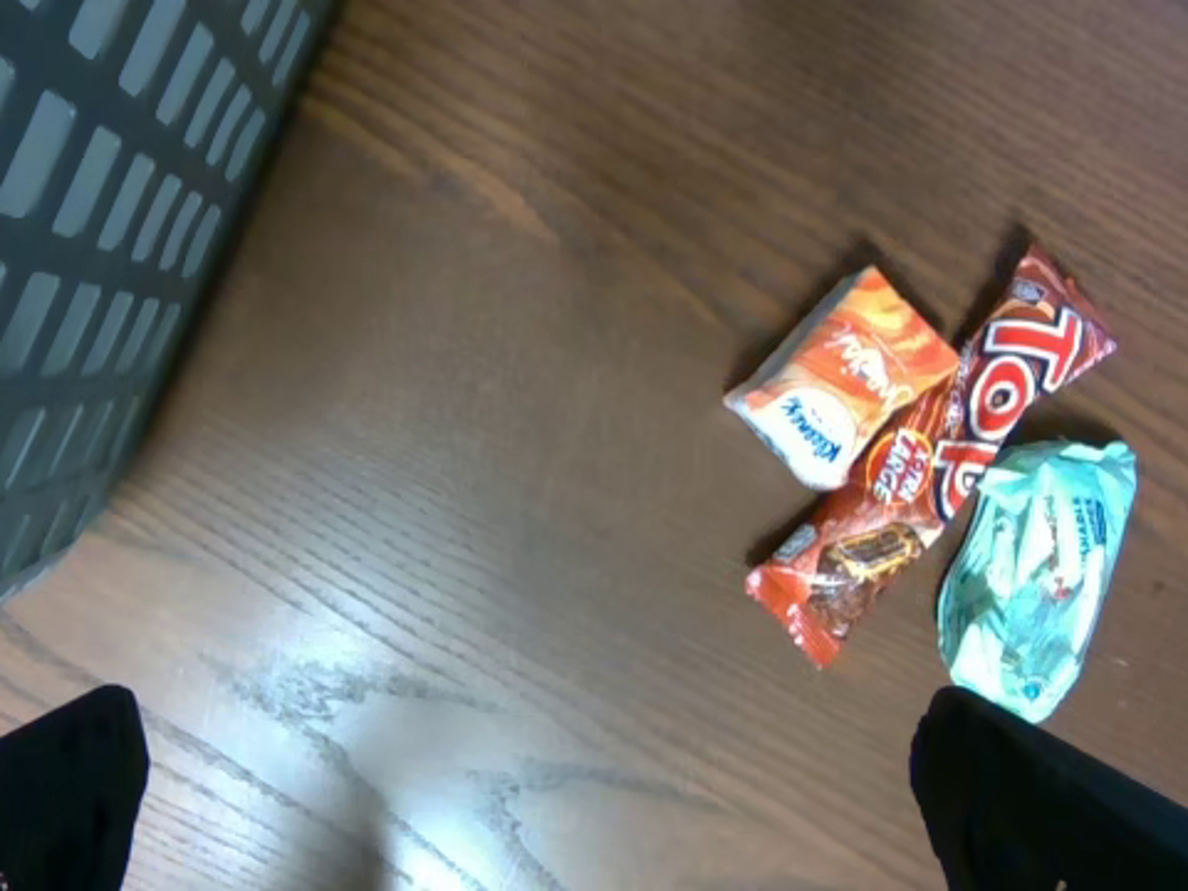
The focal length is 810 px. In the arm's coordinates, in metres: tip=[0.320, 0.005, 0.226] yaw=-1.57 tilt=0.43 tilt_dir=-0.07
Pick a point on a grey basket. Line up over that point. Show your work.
Grey basket: at (1, 149)
Going straight down, the gripper lands at: (502, 512)
Gap right in the picture ≈ -0.096 m
Gap up in the picture ≈ 0.088 m
Picture right, in the arm's axes = (cos(yaw), sin(yaw)) = (cos(-1.57), sin(-1.57)) = (0.001, -1.000)
Picture up, in the arm's axes = (-sin(yaw), cos(yaw)) = (1.000, 0.001)
Move = gap right × picture right + gap up × picture up = -0.096 × (0.001, -1.000) + 0.088 × (1.000, 0.001) = (0.088, 0.096) m
Goal = tip + move = (0.320, 0.005) + (0.088, 0.096) = (0.408, 0.101) m
Distance to move = √(0.088² + 0.096²) = 0.130 m
Lined up to begin with (within 0.02 m)? 0.130 ≥ 0.02, so no
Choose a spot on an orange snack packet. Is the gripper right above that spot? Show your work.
Orange snack packet: at (862, 357)
Going straight down, the gripper lands at: (502, 512)
Gap right in the picture ≈ 0.133 m
Gap up in the picture ≈ 0.062 m
Picture right, in the arm's axes = (cos(yaw), sin(yaw)) = (cos(-1.57), sin(-1.57)) = (0.001, -1.000)
Picture up, in the arm's axes = (-sin(yaw), cos(yaw)) = (1.000, 0.001)
Move = gap right × picture right + gap up × picture up = 0.133 × (0.001, -1.000) + 0.062 × (1.000, 0.001) = (0.062, -0.133) m
Goal = tip + move = (0.320, 0.005) + (0.062, -0.133) = (0.382, -0.128) m
Distance to move = √(0.062² + (-0.133)²) = 0.147 m
Lined up (within 0.02 m)? 0.147 ≥ 0.02, so no
